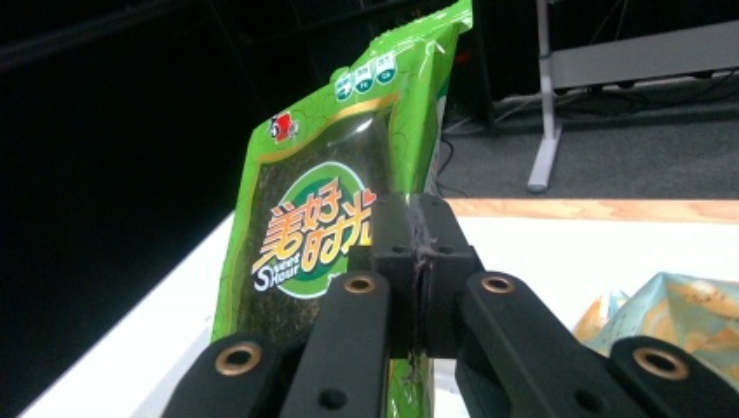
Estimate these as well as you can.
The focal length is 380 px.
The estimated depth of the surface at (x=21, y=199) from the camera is 35 in.
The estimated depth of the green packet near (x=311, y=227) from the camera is 5 in.
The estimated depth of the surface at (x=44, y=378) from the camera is 36 in.
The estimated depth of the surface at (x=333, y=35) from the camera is 55 in.
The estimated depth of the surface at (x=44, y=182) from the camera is 36 in.
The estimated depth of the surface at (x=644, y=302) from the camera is 7 in.
